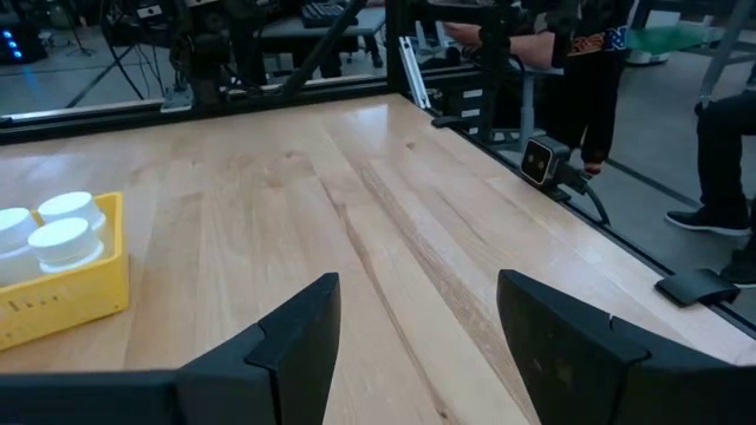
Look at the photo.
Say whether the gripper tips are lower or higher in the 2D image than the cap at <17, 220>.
lower
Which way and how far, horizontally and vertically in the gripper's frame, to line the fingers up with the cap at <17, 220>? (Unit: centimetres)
left: 28.4 centimetres; down: 4.4 centimetres
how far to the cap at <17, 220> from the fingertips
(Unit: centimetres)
33.2 centimetres
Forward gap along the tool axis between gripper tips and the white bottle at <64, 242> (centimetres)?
14.3 centimetres
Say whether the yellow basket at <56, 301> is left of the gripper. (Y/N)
Y
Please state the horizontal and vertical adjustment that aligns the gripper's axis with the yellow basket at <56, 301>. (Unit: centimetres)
left: 24.0 centimetres; down: 9.2 centimetres
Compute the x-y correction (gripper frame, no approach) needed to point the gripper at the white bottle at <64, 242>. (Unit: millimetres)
left: 230 millimetres; down: 51 millimetres
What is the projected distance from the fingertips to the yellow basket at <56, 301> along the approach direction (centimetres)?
13.3 centimetres
